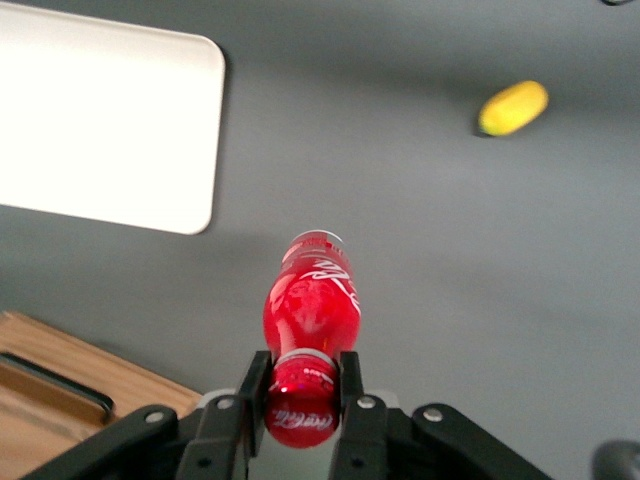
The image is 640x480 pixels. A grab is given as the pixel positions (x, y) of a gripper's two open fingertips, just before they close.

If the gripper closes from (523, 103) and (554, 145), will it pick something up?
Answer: No

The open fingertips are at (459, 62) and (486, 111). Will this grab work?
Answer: No

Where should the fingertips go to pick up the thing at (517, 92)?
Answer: [[494, 87], [519, 130]]

